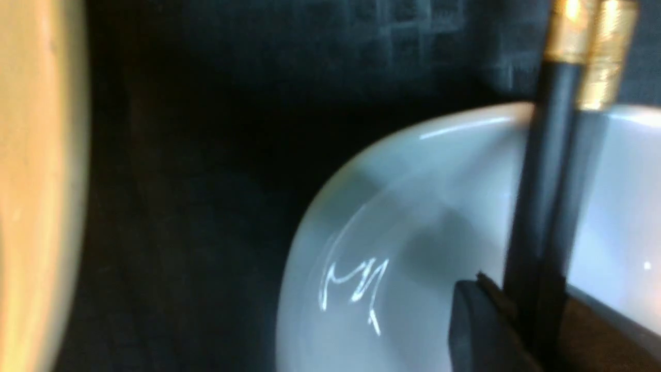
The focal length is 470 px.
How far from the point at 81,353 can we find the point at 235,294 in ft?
0.18

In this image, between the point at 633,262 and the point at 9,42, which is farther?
the point at 633,262

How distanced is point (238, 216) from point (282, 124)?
3.1 centimetres

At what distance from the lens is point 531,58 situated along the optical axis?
129 mm

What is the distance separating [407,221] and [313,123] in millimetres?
41

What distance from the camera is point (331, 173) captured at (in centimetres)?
13.7

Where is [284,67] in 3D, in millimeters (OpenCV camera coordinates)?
(-15, -35, 129)

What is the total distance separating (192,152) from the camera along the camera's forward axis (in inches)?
5.33

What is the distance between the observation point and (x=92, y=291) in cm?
14.7

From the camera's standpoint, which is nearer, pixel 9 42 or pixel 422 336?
pixel 9 42

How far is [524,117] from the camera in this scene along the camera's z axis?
0.13 metres

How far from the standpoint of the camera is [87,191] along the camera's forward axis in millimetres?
137

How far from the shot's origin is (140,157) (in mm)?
136

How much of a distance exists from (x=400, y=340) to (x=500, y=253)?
0.04 meters

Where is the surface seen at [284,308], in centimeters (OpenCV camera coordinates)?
(-1.7, 3.5, 14.4)

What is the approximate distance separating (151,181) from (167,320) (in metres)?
0.04

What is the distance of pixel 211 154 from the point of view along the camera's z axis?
136 millimetres

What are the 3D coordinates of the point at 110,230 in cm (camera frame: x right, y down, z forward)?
(-6.9, 1.1, 14.2)

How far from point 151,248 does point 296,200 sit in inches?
1.85

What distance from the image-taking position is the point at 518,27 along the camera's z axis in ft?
0.41
